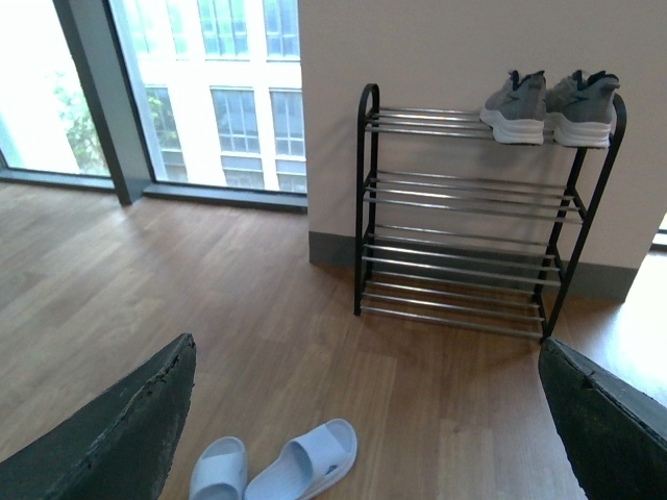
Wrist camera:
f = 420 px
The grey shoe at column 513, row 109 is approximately 105 mm in width.
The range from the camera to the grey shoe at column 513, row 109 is 698 mm.
